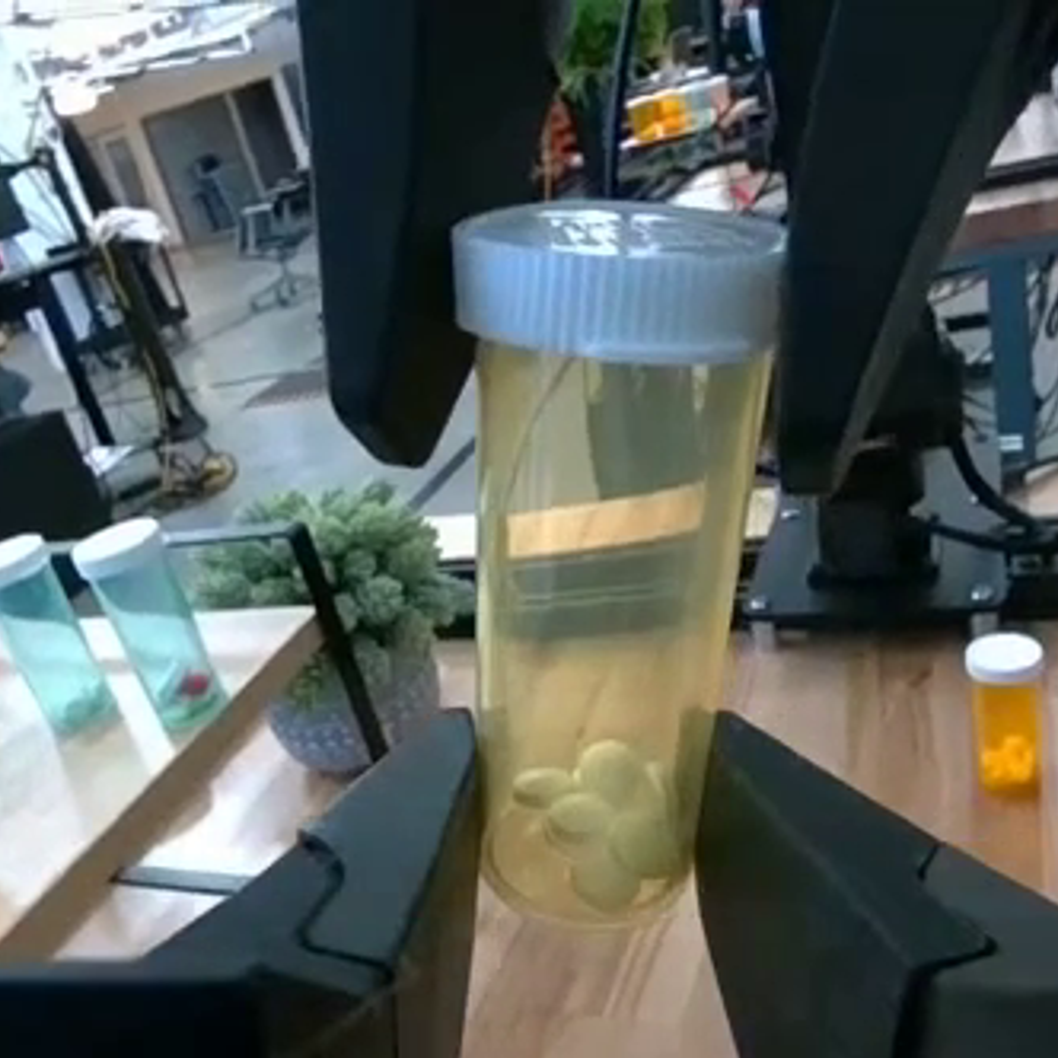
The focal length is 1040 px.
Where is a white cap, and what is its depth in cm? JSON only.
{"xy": [603, 282], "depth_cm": 7.5}
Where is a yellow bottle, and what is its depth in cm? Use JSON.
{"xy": [1005, 658], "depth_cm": 38.6}
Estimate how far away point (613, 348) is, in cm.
7.7
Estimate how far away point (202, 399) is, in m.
5.257
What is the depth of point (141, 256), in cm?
512.7
